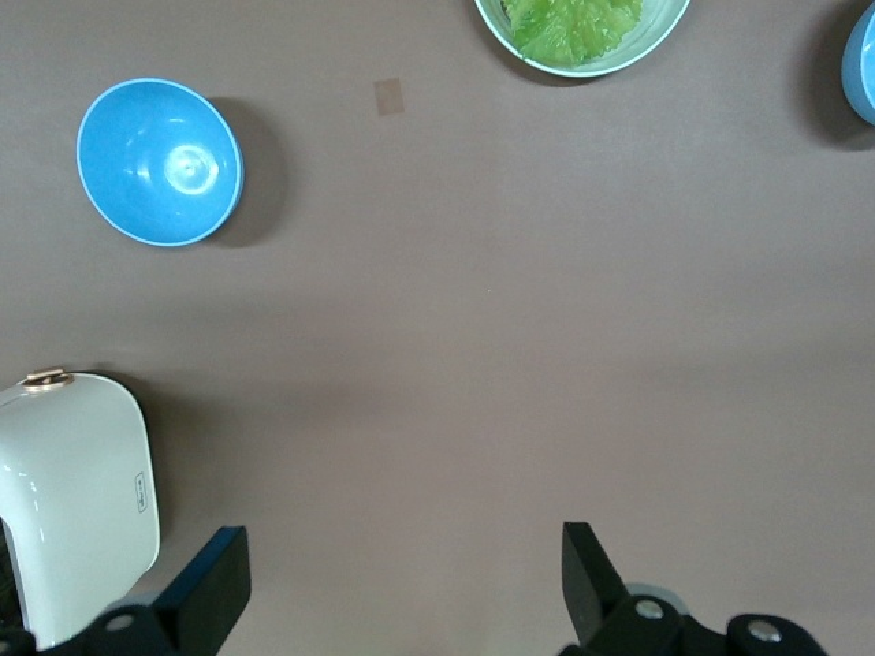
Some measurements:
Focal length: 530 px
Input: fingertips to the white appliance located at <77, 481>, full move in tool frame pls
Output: left by 296 mm, down by 86 mm, forward by 269 mm
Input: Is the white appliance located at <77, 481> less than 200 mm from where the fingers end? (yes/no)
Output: no
